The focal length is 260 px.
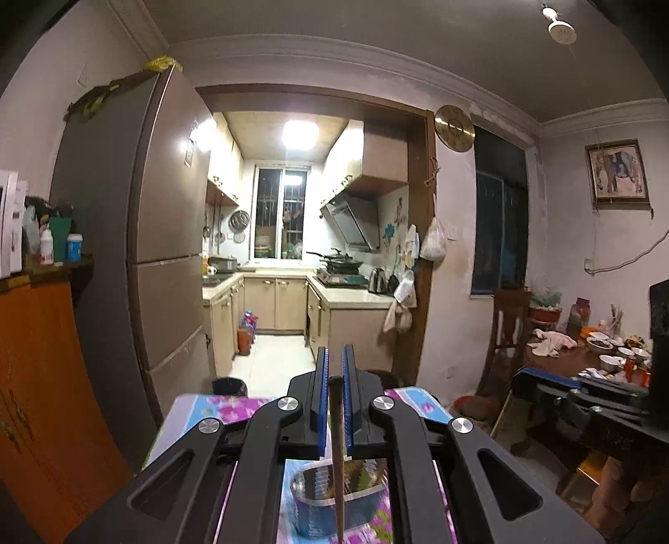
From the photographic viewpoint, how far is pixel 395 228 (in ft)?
6.600

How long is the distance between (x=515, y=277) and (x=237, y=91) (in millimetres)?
2557

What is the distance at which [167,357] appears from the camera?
0.788 metres

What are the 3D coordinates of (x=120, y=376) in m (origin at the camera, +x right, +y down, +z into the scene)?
(-0.756, 0.326, 0.636)

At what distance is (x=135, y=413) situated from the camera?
0.659 metres

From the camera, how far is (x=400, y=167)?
1.677 metres

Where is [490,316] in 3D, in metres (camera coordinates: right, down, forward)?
(1.222, 0.245, 1.729)

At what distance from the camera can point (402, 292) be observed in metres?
1.636

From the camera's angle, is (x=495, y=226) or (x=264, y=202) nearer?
(x=495, y=226)

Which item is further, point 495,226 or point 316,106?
point 495,226

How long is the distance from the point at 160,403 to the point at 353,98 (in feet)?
5.930

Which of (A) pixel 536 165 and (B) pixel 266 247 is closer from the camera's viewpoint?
(A) pixel 536 165

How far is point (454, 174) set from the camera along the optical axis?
1.470 m

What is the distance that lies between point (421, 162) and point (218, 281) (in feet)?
6.671

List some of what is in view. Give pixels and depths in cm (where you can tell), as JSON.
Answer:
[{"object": "table", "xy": [201, 414]}, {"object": "metal utensil holder", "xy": [322, 498]}, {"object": "brown chopstick", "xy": [337, 460], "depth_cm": 12.5}]

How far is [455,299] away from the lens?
1605mm

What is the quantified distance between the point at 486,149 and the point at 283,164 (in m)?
2.674

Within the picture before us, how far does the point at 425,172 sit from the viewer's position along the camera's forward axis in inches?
58.24
